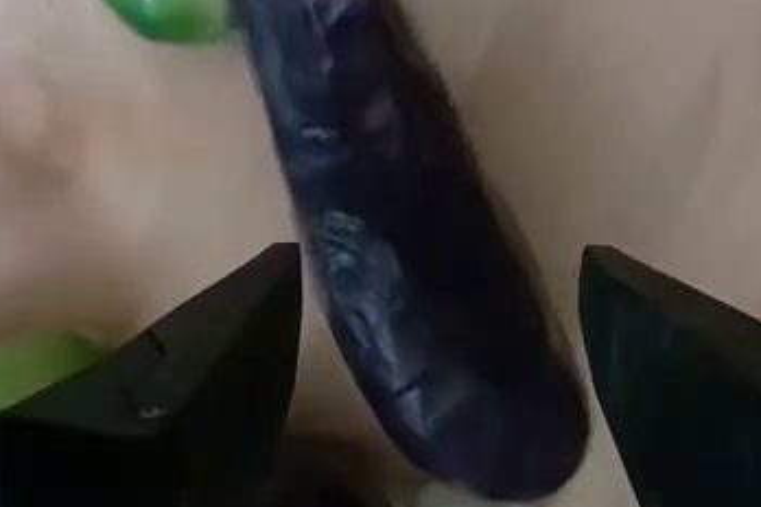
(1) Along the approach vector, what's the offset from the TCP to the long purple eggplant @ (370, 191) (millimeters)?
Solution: Approximately 17 mm.
